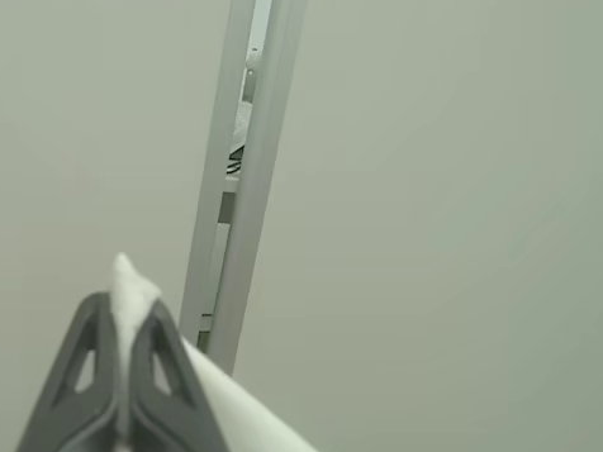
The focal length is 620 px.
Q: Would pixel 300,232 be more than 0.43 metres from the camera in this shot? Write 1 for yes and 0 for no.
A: 1
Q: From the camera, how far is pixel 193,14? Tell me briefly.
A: Close to 0.697 metres.
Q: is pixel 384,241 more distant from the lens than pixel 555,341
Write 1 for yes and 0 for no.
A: 0
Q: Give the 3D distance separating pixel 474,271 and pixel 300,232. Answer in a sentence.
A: My estimate is 0.275 metres.
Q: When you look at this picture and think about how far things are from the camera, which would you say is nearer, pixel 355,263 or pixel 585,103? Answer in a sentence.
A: Pixel 355,263 is closer to the camera.
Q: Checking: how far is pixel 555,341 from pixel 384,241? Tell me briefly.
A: Roughly 0.353 metres in a straight line.
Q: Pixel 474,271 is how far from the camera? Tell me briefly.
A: Somewhere near 0.949 metres.
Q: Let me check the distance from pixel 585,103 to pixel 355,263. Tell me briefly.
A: Around 0.394 metres, point to point.
